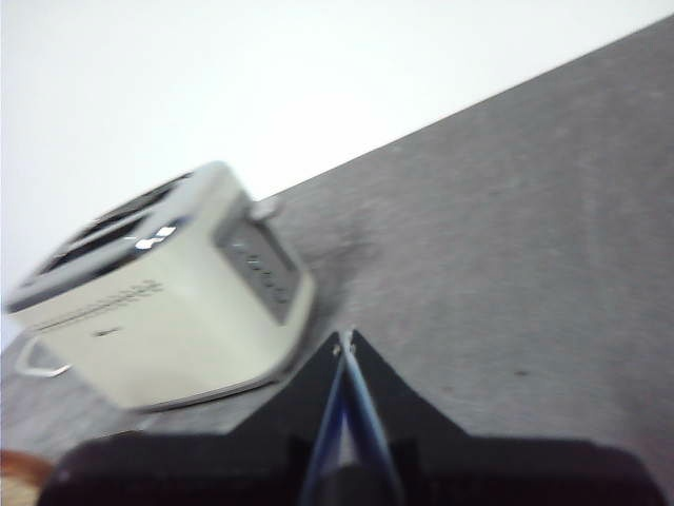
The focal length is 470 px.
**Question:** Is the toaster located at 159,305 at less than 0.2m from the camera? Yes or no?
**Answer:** no

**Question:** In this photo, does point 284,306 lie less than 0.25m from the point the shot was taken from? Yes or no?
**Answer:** no

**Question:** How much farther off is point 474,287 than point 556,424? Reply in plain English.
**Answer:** That's about 0.129m.

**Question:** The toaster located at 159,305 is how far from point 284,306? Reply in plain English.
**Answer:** approx 0.110m

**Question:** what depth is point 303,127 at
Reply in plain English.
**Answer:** I'd estimate 0.796m.

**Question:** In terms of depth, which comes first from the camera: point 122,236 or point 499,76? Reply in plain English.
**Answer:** It's point 122,236.

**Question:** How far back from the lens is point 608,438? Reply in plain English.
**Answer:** Looks like 0.262m.

